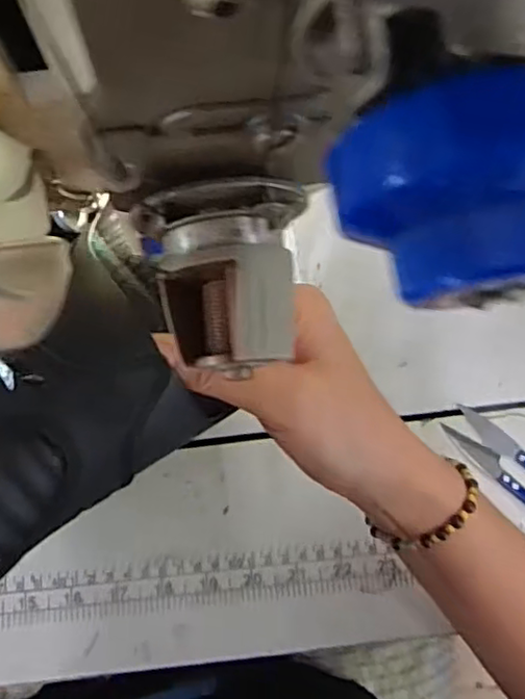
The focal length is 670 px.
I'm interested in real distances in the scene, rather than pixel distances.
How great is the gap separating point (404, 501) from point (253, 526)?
0.487 feet

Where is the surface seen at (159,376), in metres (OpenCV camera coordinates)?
(-0.035, 0.008, 0.226)

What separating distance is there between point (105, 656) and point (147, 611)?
0.107 ft

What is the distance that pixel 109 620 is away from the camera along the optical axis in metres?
0.390

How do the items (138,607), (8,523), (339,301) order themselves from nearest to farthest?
(8,523), (138,607), (339,301)

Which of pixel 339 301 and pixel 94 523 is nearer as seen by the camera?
pixel 94 523

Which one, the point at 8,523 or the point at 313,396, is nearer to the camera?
the point at 8,523

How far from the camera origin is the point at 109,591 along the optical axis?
0.393 meters

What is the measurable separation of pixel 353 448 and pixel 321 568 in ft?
0.593

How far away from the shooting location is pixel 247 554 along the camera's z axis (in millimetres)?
402

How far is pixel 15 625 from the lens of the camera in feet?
1.265

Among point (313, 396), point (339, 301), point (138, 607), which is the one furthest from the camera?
point (339, 301)

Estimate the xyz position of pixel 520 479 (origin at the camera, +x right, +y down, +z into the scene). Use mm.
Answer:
(151, 75, 424)

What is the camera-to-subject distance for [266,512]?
41.0cm

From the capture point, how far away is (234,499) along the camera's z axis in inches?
16.17

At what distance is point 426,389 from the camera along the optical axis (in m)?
0.435

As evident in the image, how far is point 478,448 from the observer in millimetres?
427

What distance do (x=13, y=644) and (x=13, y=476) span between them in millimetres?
221

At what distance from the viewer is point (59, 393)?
0.707 feet

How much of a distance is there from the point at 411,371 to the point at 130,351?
0.254 m

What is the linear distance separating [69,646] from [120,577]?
4.5 centimetres

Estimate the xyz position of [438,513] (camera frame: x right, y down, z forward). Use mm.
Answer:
(69, 65, 285)
